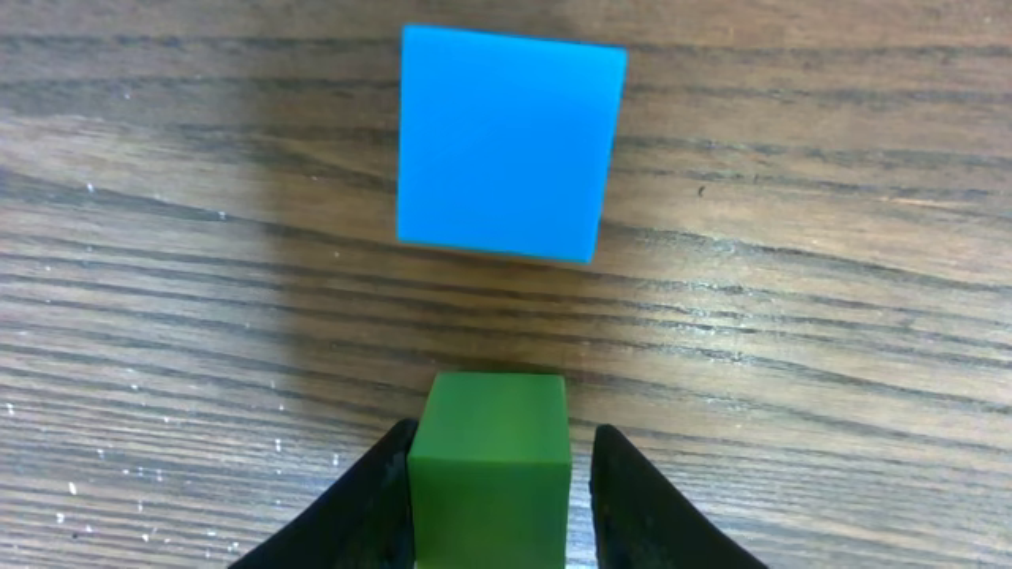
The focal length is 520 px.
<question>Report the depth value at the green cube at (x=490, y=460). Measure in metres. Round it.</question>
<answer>0.08 m</answer>
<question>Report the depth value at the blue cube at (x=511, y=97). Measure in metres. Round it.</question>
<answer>0.06 m</answer>
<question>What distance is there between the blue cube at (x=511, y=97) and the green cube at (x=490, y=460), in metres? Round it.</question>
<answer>0.05 m</answer>
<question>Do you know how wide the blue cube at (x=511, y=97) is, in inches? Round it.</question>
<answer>1 in</answer>
